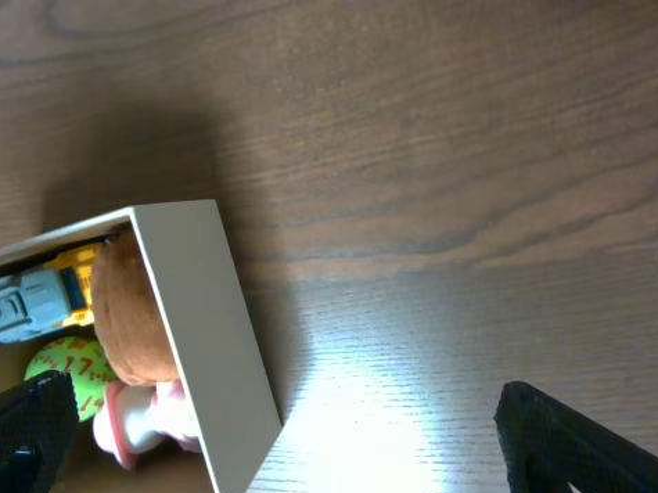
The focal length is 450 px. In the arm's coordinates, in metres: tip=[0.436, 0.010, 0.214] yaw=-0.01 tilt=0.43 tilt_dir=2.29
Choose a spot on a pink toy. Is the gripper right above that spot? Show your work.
Pink toy: pixel (143, 414)
Where the gripper would land: (380, 263)
Gap right in the picture ~ -0.163 m
Gap up in the picture ~ -0.114 m
Picture right, in the arm's axes = (cos(yaw), sin(yaw)) = (cos(-0.01), sin(-0.01)) = (1.000, -0.010)
Picture up, in the arm's axes = (-sin(yaw), cos(yaw)) = (0.010, 1.000)
Move = gap right * picture right + gap up * picture up = -0.163 * (1.000, -0.010) + (-0.114) * (0.010, 1.000) = (-0.164, -0.112) m
New position = tip + move = (0.436, 0.010) + (-0.164, -0.112) = (0.272, -0.102) m
Length of the move = sqrt((-0.164)**2 + (-0.112)**2) = 0.199 m
Lined up (within 0.02 m)? 0.199 >= 0.02, so no
